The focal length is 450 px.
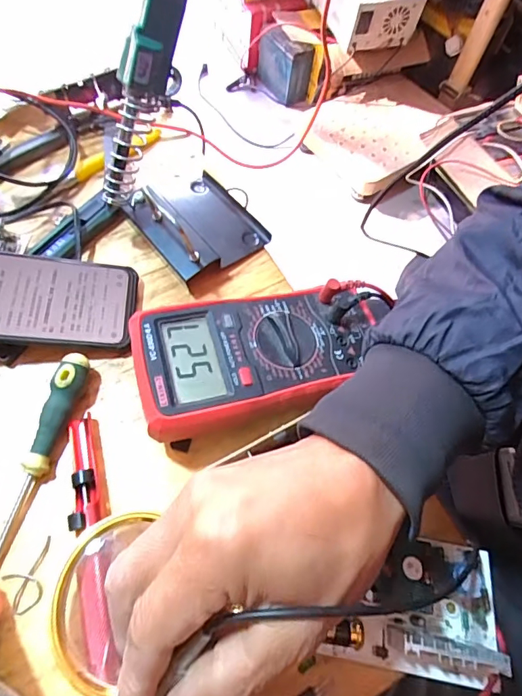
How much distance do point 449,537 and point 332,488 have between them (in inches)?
6.57

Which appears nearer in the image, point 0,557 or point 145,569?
point 145,569

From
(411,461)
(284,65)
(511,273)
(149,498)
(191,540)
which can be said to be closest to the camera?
(191,540)

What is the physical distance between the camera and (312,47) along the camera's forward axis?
3.966 feet

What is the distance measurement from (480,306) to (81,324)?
0.904 ft

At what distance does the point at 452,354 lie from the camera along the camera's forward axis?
0.237 meters

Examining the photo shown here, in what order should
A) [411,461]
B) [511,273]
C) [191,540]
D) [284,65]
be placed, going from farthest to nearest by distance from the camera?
1. [284,65]
2. [511,273]
3. [411,461]
4. [191,540]

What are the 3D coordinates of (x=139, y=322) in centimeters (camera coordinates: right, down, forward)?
(-8.6, -1.9, 31.1)

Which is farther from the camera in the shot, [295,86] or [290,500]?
[295,86]

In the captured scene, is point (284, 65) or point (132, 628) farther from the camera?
point (284, 65)

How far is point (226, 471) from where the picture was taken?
0.209 metres

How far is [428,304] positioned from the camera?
0.259 m

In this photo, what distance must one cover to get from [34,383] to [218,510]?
22.4 cm

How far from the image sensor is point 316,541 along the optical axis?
0.616 feet

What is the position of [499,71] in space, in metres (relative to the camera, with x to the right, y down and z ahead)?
(0.748, -0.873, 1.372)

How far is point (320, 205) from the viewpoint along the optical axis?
118.7cm

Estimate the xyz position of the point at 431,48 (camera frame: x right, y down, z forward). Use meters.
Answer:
(0.493, -0.871, 1.247)

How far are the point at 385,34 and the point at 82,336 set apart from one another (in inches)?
49.92

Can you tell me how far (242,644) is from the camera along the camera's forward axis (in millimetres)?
192

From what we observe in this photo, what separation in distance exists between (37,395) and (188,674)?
0.221 m

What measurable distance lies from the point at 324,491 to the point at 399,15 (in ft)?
4.435

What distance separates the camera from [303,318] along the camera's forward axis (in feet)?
1.127

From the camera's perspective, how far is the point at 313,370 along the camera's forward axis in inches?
12.73
